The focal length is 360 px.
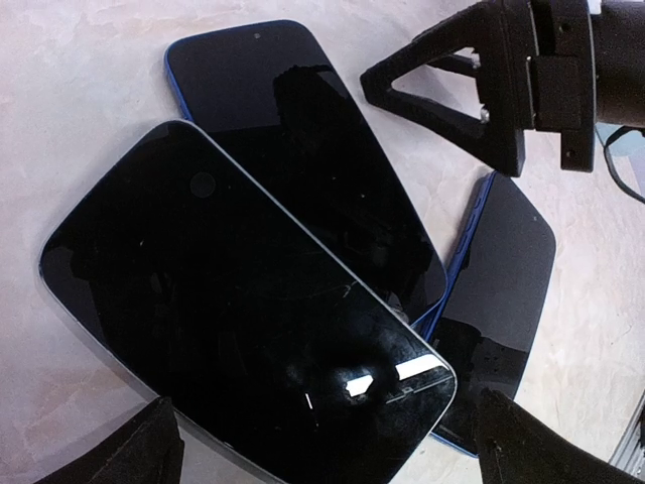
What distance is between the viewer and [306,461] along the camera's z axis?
103 mm

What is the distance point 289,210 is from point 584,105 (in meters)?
0.11

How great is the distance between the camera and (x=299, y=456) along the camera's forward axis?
0.10 meters

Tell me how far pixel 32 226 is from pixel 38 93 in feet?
0.18

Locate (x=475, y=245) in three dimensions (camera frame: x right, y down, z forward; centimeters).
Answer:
(7.4, 0.2, 16.3)

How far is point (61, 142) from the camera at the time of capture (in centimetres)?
10.2

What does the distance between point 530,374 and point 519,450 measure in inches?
5.16

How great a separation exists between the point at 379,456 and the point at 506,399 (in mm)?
55

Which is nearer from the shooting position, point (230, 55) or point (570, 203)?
point (230, 55)

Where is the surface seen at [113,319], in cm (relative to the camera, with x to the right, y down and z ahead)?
(-6.2, 2.2, 9.0)

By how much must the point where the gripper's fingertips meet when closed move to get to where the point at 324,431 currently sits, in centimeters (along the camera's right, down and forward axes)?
(-0.1, 1.2, 1.2)

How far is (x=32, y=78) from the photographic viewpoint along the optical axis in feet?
0.33

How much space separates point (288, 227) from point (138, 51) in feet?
0.33

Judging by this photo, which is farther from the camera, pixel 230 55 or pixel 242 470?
pixel 230 55

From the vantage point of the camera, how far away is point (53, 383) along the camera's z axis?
3.32 inches

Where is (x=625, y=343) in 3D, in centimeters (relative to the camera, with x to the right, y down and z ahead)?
(29.9, 10.0, 25.3)

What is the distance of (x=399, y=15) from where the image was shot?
204 mm

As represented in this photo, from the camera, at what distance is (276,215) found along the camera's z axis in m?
0.12

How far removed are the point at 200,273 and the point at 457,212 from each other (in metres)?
0.13

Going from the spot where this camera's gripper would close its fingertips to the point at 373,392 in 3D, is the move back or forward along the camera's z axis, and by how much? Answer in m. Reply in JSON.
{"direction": "forward", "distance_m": 0.021}

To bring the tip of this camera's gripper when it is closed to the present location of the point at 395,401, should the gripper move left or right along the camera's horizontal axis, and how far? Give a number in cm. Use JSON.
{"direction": "right", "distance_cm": 2.5}

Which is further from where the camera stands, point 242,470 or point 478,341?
point 478,341

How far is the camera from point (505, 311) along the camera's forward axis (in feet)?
0.53

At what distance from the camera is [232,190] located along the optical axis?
4.42 inches

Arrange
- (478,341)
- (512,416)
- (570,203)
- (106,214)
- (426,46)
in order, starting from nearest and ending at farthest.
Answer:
1. (512,416)
2. (106,214)
3. (426,46)
4. (478,341)
5. (570,203)

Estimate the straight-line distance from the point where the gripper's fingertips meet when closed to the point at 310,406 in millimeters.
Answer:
14

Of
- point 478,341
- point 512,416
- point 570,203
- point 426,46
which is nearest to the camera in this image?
point 512,416
